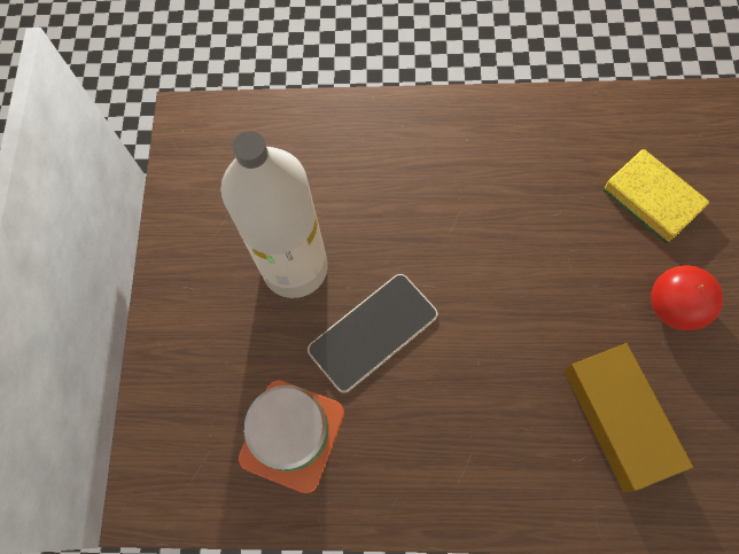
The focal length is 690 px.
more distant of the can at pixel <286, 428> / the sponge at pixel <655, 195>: The sponge.
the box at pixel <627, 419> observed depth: 794 millimeters.
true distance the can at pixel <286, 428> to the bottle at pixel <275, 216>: 215 millimeters.
